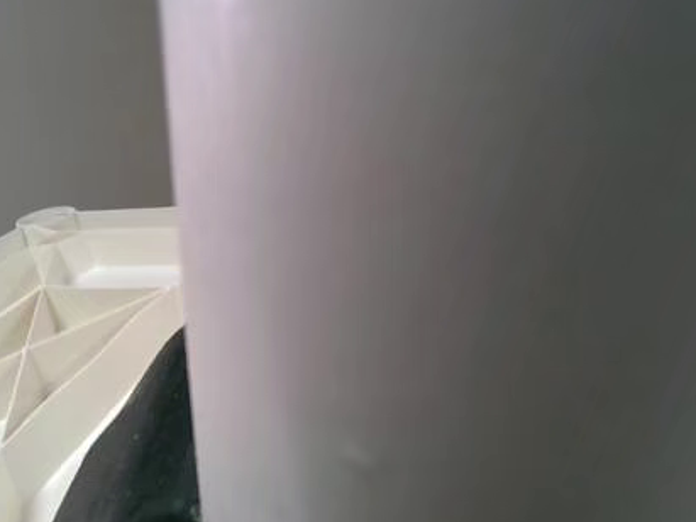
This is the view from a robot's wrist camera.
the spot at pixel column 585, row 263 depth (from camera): 1.9 inches
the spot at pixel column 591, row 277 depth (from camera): 2.0 inches
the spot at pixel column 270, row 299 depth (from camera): 2.1 inches
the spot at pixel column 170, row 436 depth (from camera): 2.6 inches
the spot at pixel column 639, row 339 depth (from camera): 2.0 inches
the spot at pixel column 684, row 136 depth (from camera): 1.8 inches
